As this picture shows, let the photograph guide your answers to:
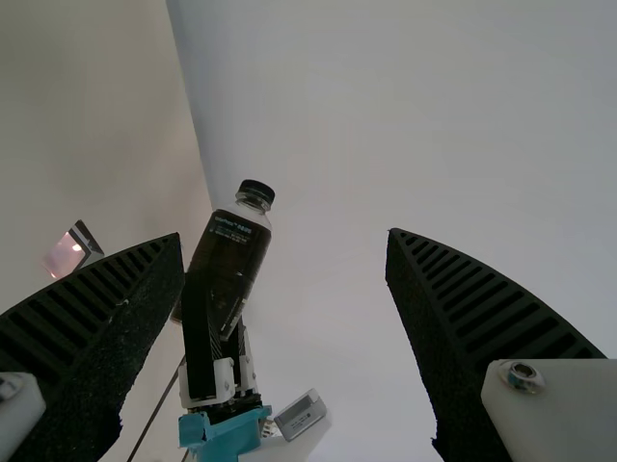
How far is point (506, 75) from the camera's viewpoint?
37.6 cm

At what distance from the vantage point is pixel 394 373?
0.857 meters

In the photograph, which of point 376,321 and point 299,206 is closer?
point 299,206

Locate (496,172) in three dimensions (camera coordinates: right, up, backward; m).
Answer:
(0.228, 0.063, -0.455)

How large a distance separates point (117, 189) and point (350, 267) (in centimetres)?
40.7

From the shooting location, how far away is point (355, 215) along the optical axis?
0.581 m

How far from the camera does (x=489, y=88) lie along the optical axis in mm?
389

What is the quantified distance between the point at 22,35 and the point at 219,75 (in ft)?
0.805

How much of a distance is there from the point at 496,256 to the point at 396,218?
155 mm

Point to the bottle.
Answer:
(232, 256)

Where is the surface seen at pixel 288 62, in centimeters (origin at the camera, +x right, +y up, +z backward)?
(-2.3, 18.9, -43.5)

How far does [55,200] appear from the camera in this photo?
1.026 ft

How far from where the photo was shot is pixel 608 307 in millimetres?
550

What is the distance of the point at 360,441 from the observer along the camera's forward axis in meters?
1.138

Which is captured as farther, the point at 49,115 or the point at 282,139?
the point at 282,139

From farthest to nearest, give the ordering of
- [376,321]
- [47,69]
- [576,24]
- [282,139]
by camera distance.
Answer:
[376,321]
[282,139]
[576,24]
[47,69]

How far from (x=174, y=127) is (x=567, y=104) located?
0.431m

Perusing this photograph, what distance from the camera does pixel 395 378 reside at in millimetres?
873
